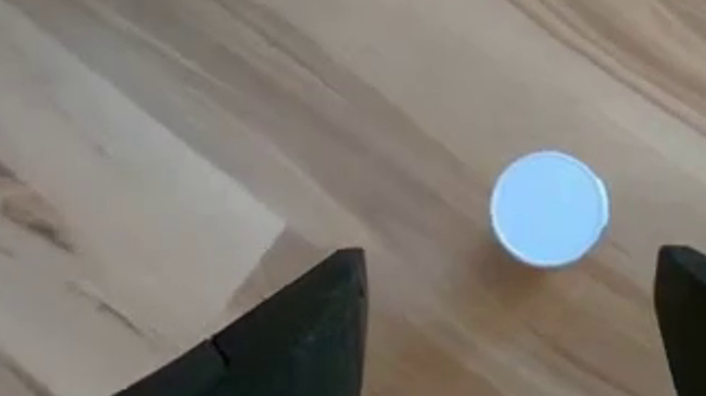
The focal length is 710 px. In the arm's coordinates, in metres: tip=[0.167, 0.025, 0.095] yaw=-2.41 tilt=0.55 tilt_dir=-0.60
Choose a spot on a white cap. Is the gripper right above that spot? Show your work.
White cap: pixel (551, 189)
Going straight down, the gripper lands at: (535, 272)
Error right in the image ≈ 0.005 m
Error up in the image ≈ 0.019 m
Image right, in the arm's axes = (cos(yaw), sin(yaw)) = (cos(-2.41), sin(-2.41)) = (-0.744, -0.668)
Image up, in the arm's axes = (-sin(yaw), cos(yaw)) = (0.668, -0.744)
Move = error right · image right + error up · image up = 0.005 · (-0.744, -0.668) + 0.019 · (0.668, -0.744) = (0.009, -0.017) m
Goal = tip + move = (0.167, 0.025) + (0.009, -0.017) = (0.176, 0.008) m
Distance to move = √(0.009² + (-0.017)²) = 0.019 m
Lined up (within 0.02 m)? 0.019 < 0.02, so yes
